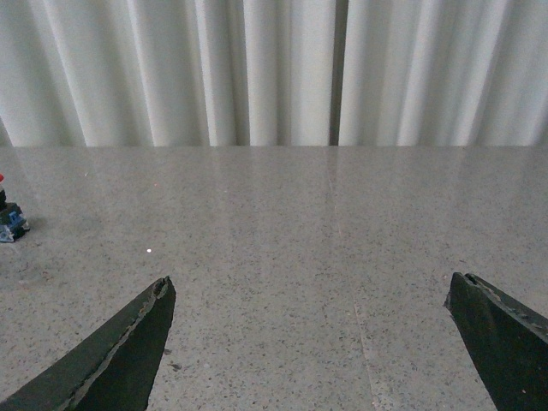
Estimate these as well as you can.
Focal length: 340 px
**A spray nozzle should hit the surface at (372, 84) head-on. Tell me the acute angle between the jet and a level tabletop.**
approximately 1°

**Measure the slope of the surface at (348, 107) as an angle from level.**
approximately 89°

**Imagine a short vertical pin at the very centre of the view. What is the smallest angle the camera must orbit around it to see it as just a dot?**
approximately 61°

